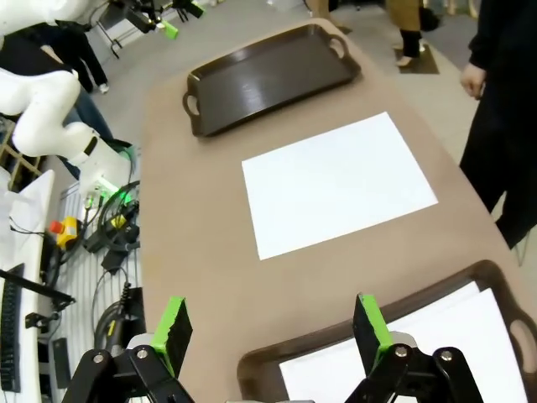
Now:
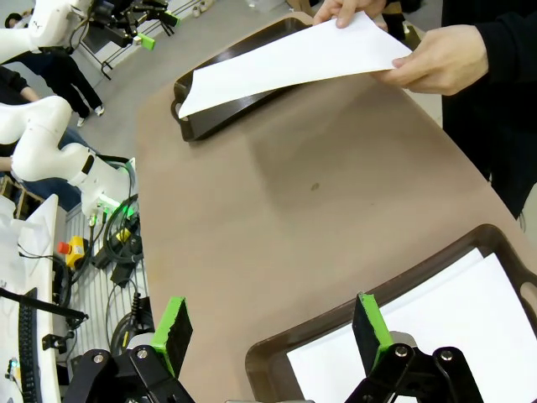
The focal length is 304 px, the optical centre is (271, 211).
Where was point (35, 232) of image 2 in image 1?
[28, 206]
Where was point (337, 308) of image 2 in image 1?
[332, 327]
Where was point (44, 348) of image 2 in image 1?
[27, 327]
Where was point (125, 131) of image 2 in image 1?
[128, 112]
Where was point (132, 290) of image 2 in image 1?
[123, 279]
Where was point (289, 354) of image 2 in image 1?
[281, 365]
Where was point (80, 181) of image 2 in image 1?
[80, 162]
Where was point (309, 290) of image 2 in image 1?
[307, 304]
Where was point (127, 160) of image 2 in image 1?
[129, 145]
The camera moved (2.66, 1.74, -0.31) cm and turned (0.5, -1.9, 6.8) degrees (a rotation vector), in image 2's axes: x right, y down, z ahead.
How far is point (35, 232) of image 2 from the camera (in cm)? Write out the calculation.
Match in image 1: (28, 206)
Lens distortion: too large to triangulate
Depth ≈ 97.8 cm
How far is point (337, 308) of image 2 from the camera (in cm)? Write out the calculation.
Match in image 1: (332, 327)
Lens distortion: too large to triangulate
Depth ≈ 36.8 cm
